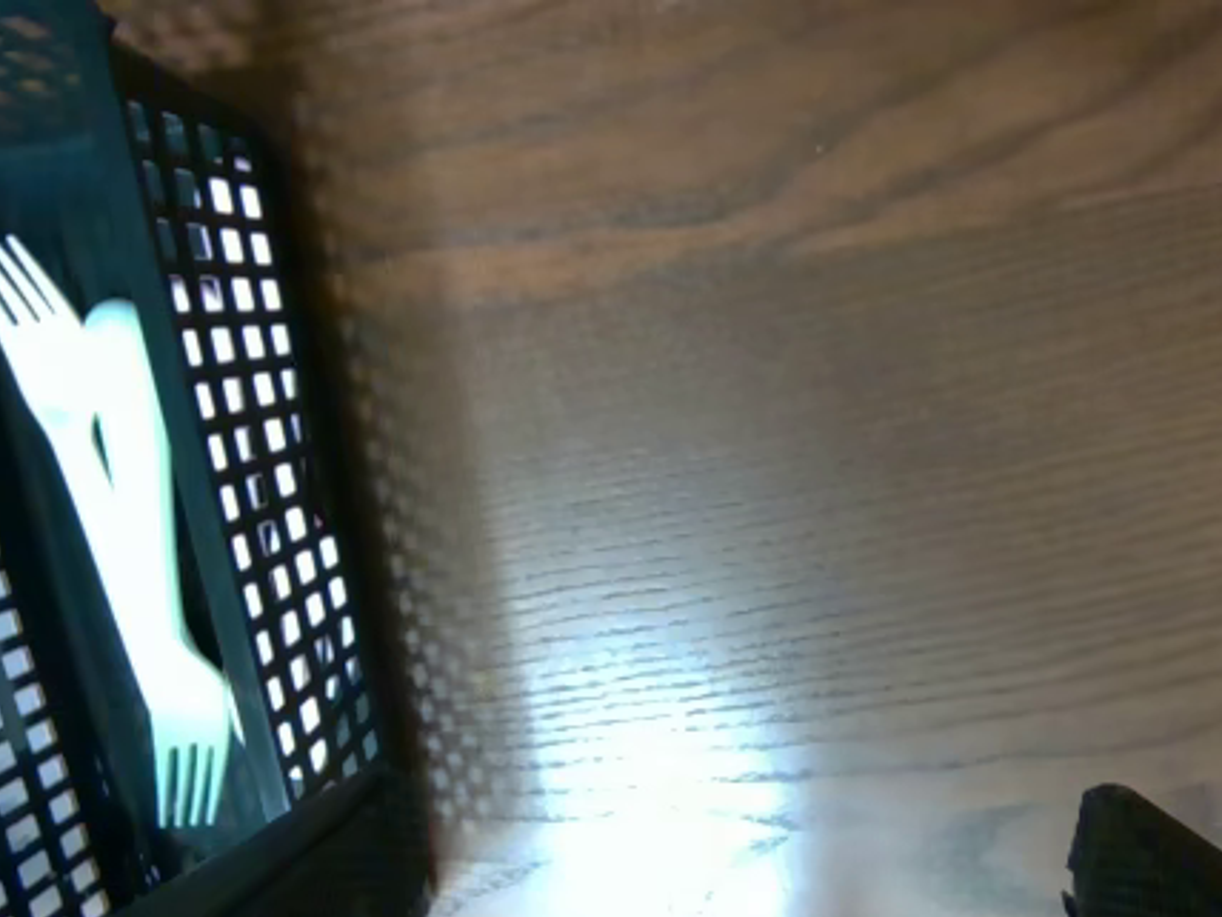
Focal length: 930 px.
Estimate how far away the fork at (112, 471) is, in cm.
28.2
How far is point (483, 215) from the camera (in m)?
0.268
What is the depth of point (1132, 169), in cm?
25.3
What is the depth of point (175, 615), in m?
0.283
